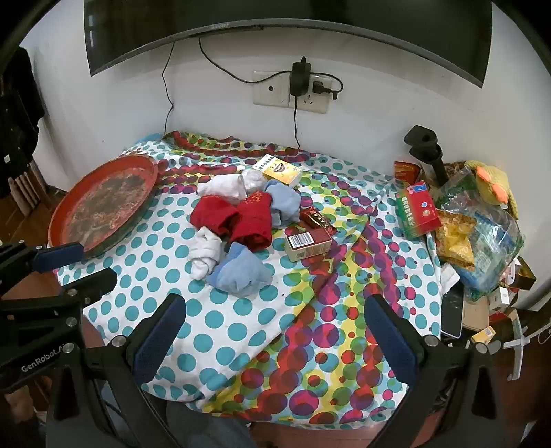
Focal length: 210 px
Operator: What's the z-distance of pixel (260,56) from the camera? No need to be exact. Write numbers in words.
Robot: thirty-four centimetres
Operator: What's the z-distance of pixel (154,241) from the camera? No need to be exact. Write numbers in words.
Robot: thirty-two centimetres
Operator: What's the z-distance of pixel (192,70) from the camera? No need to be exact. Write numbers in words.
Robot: thirty-eight centimetres
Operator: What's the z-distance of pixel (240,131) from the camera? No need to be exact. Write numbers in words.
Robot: fifty centimetres
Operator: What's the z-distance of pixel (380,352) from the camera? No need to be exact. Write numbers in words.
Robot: twenty-two centimetres
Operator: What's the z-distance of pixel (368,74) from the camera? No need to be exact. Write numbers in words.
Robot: thirty-one centimetres
